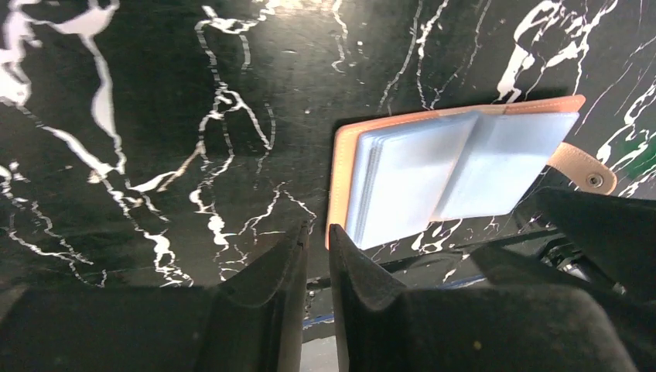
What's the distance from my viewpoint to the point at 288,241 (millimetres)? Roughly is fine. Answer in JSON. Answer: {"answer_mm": 116}
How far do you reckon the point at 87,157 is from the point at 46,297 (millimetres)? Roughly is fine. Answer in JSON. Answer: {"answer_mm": 132}
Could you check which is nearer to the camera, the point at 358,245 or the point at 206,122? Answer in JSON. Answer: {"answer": "point at 206,122"}
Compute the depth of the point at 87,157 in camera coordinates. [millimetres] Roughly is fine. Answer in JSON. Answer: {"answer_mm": 140}
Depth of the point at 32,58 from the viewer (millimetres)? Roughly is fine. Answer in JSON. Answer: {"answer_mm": 109}
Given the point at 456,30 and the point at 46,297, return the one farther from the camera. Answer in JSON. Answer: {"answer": "point at 456,30"}
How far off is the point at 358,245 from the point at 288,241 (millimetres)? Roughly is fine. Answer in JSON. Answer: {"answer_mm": 124}
